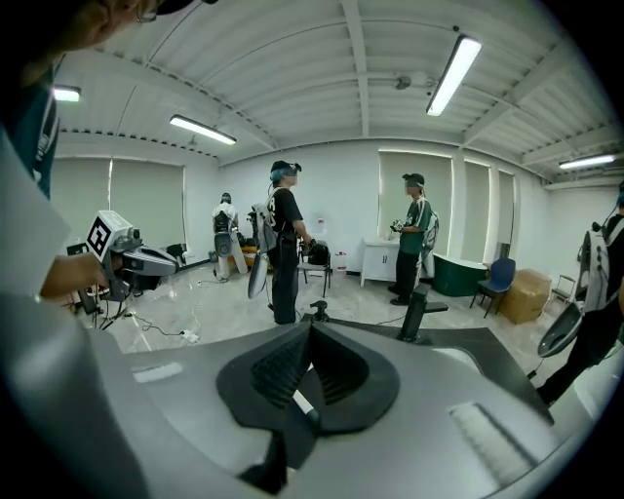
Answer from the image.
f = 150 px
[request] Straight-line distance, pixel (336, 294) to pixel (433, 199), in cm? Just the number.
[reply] 266
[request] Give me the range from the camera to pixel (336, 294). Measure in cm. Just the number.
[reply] 230
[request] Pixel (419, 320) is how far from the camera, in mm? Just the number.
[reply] 392
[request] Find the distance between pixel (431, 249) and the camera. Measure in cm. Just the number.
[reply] 155
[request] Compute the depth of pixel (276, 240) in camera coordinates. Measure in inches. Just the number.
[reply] 48
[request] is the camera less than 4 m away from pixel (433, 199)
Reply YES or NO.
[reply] YES
